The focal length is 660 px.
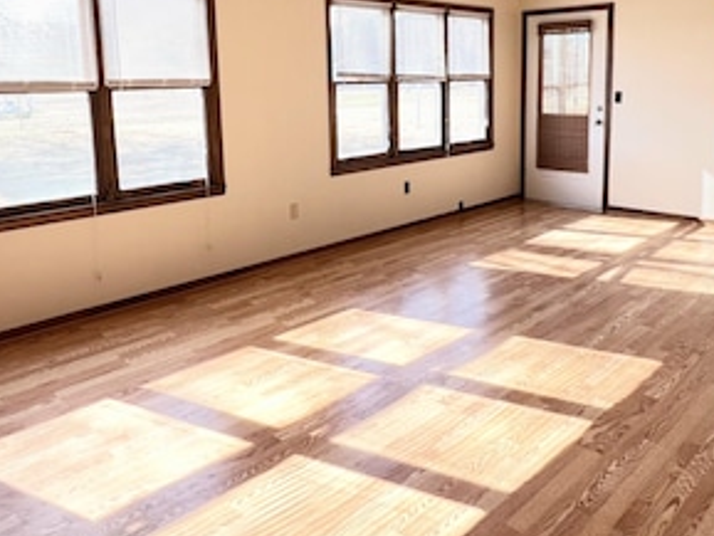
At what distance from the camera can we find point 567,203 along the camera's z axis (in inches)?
274

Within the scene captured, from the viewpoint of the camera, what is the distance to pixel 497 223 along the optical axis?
6299 mm

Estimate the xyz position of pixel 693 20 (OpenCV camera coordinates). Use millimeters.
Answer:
(3028, -2231, 5501)

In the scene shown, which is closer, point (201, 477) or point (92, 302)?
point (201, 477)

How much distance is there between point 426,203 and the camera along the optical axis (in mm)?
6331

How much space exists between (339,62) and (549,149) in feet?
9.34

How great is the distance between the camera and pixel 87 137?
398 centimetres

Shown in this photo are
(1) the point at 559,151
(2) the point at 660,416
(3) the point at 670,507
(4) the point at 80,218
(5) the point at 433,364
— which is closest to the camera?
(3) the point at 670,507

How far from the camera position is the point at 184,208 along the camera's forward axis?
4502mm

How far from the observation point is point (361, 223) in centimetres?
577

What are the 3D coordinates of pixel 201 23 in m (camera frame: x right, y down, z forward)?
(-1.05, -1.67, 4.29)

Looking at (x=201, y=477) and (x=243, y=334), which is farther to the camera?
(x=243, y=334)

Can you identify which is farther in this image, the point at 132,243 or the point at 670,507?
the point at 132,243

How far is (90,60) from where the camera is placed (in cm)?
386

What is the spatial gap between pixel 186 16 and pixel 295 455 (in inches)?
117

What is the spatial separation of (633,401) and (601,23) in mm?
4486

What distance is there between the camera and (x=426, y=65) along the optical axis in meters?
5.99

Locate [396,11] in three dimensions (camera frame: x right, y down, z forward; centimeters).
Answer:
(36, -231, 557)

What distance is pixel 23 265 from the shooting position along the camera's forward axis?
386 cm

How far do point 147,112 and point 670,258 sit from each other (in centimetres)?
394

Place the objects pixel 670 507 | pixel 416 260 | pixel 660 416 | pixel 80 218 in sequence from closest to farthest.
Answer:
pixel 670 507 → pixel 660 416 → pixel 80 218 → pixel 416 260

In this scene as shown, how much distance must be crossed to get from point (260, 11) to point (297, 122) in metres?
0.88

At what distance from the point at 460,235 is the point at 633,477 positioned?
3551mm
